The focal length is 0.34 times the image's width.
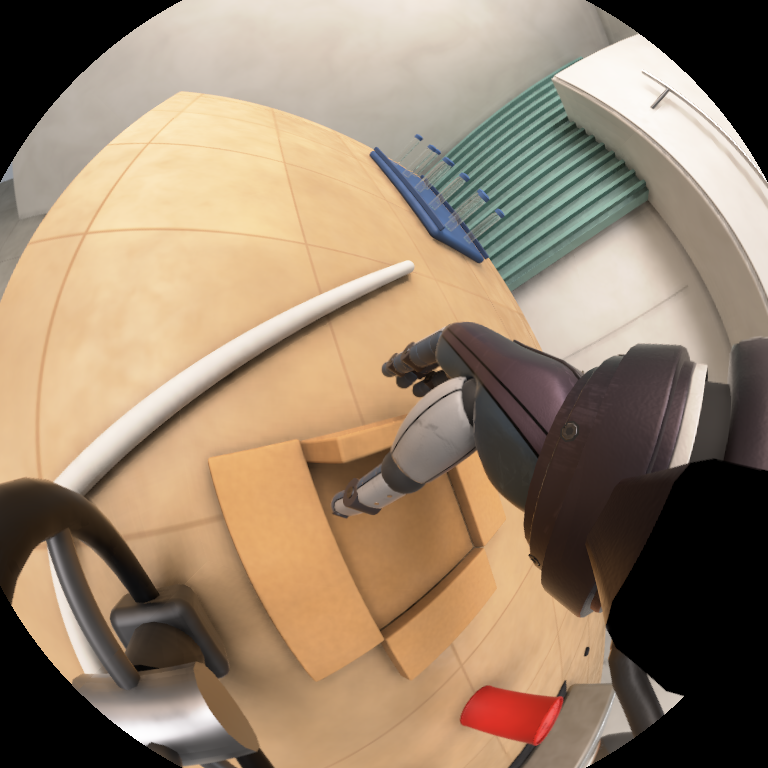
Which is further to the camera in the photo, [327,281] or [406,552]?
[327,281]

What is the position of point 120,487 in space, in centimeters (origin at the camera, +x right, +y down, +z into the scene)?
(-14.9, 5.8, 8.5)

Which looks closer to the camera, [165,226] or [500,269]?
[165,226]

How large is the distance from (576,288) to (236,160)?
5.174 feet

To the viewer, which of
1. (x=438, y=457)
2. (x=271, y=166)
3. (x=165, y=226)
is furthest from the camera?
(x=271, y=166)

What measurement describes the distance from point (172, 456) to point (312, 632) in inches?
5.28

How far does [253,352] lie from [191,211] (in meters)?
0.193

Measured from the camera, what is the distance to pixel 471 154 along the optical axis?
120.7cm

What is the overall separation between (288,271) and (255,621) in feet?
0.943

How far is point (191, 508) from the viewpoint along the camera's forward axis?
11.0cm

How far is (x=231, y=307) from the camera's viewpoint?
17.8 centimetres

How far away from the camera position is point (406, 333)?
30.5 centimetres

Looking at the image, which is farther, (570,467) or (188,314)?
(188,314)

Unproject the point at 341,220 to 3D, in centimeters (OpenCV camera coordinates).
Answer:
(-6.3, -24.3, 33.3)

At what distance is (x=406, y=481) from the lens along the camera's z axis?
88 millimetres

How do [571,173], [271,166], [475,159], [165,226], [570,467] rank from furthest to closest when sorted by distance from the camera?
[475,159]
[571,173]
[271,166]
[165,226]
[570,467]

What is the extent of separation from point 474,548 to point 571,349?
1411 mm

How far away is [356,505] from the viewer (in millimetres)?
104

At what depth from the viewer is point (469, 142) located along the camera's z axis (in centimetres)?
122.2

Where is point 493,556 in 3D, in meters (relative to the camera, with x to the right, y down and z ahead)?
(0.129, 0.203, 0.243)

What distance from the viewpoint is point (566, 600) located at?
0.028 m

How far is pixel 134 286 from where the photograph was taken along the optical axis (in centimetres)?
12.5

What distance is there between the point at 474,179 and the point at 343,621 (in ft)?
6.554
